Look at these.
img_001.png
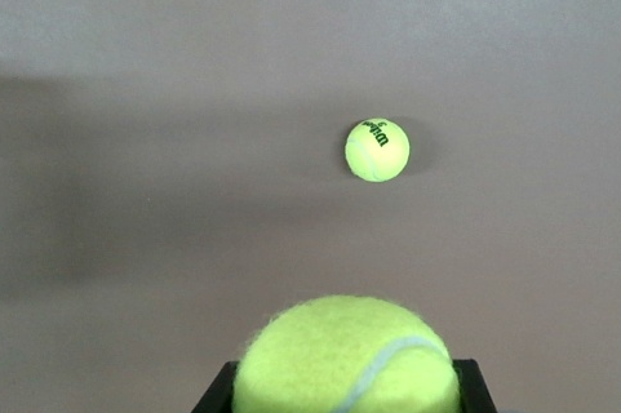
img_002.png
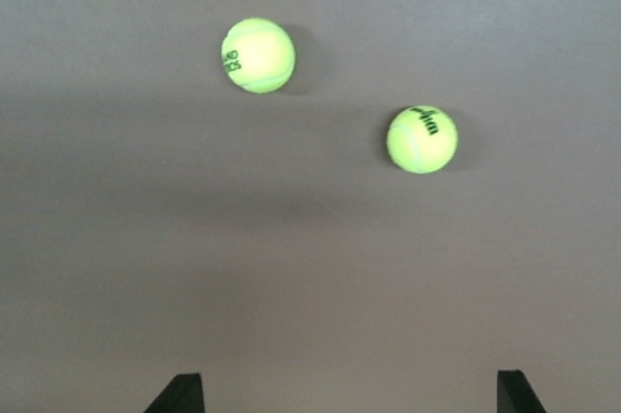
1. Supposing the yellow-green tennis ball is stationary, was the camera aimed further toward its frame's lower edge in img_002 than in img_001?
yes
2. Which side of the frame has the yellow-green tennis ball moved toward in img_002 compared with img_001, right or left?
left
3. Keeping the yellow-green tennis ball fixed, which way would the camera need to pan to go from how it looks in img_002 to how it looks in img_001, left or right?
left
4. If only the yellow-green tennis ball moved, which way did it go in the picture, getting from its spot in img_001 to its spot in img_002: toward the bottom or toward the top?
toward the top
